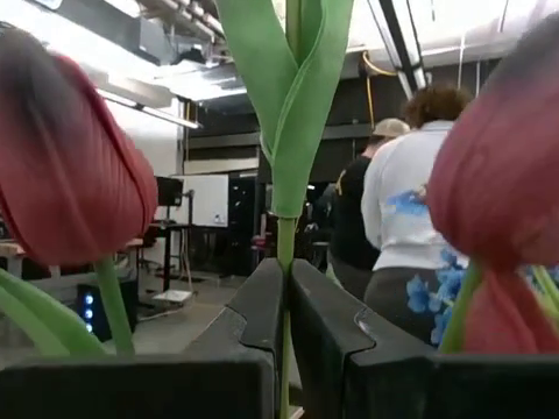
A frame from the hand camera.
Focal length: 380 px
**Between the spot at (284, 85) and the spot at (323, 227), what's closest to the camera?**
The spot at (284, 85).

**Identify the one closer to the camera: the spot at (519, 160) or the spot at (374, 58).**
The spot at (519, 160).

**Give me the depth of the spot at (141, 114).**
About 5.22 meters.

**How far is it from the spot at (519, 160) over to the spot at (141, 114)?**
About 5.69 meters.

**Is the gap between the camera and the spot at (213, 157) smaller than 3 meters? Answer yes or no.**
No.

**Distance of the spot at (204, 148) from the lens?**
About 5.69 meters.

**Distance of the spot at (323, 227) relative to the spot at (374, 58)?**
About 2.17 meters.

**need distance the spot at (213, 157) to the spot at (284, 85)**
About 5.69 meters.

